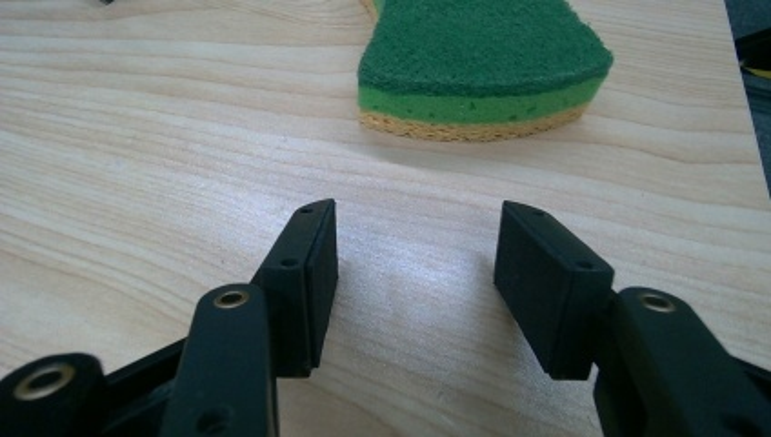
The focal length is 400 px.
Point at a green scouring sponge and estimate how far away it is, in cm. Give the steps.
Location: (482, 70)
Opposite edges: (359, 70), (608, 70)
Size in pixels = 608 - 359 = 249 px
Actual size ~ 7.5 cm
Distance from the camera = focal length * actual size / size in pixels = 400 * 7.5 / 249 = 12.0 cm
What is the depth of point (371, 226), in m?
0.120
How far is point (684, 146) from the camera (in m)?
0.137
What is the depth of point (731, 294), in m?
0.110
